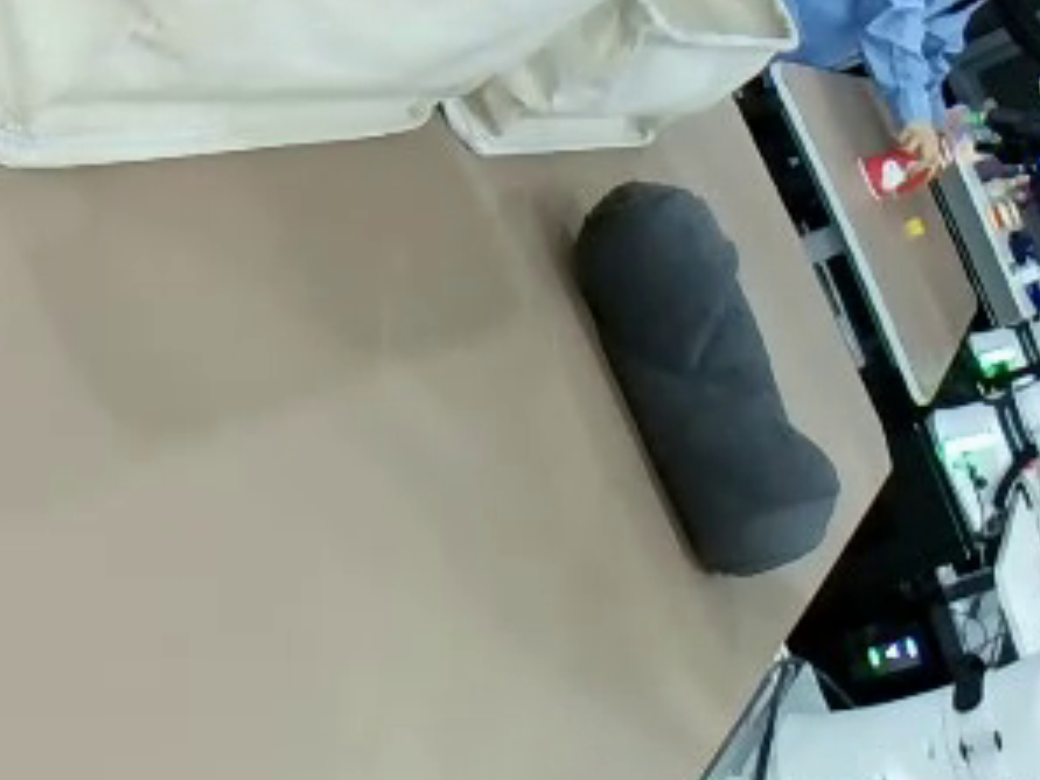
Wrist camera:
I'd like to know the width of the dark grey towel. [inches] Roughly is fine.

3 inches

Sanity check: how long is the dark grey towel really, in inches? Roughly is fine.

8 inches

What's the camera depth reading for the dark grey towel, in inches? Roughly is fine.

25 inches

